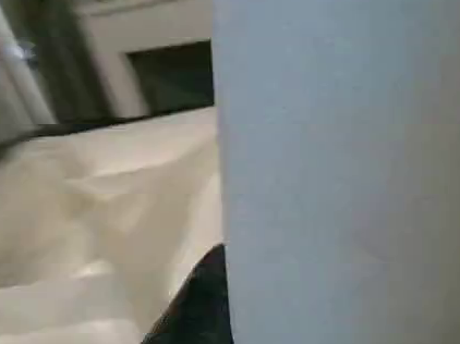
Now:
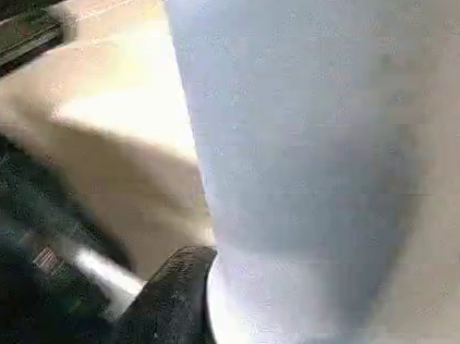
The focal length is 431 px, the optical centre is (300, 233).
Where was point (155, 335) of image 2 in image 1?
on the gripper
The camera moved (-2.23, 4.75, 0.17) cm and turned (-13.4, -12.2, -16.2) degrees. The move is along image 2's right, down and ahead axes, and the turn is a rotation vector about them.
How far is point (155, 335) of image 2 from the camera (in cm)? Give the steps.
Same point in image 1: it moves with the camera, so can't triangulate
Depth ≈ 7.1 cm
